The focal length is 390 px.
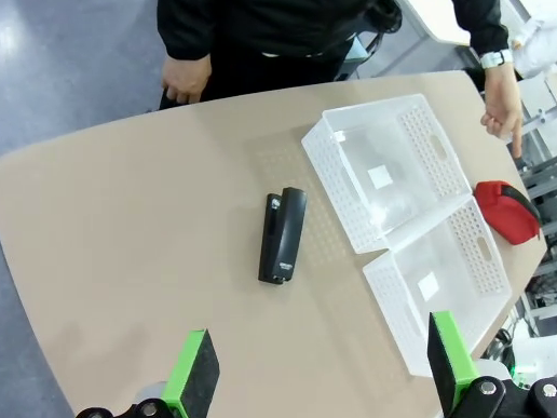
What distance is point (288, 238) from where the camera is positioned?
18.23 inches

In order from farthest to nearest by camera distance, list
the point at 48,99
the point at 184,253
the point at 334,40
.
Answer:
the point at 48,99
the point at 334,40
the point at 184,253

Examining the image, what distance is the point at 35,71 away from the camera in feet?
4.14

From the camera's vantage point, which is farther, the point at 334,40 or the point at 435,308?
the point at 334,40

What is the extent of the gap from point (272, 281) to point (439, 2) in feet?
3.99

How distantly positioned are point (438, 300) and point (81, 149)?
603mm

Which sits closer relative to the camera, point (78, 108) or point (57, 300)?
point (57, 300)

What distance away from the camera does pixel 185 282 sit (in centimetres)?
42.7

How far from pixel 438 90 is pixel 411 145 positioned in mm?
273

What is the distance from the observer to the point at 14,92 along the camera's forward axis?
47.20 inches

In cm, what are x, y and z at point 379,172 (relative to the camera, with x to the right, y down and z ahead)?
(17.3, -6.4, 65.7)

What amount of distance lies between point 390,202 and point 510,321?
0.69 m

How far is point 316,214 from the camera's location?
0.56m

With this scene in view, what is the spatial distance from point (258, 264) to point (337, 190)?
0.16 metres

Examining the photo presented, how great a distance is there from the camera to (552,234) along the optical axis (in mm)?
2341

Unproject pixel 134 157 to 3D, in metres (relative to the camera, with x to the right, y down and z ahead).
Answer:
(-0.171, -0.062, 0.442)

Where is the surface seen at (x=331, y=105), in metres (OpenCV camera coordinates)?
(0.091, -0.177, 0.650)

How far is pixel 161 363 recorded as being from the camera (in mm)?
381

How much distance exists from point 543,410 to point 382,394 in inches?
19.77

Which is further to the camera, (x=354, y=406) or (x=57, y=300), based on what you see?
(x=354, y=406)

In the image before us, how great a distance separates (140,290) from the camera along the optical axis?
39.8 centimetres

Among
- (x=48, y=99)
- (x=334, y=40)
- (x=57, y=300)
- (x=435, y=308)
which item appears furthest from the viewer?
(x=48, y=99)

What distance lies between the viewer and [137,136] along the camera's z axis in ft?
1.49
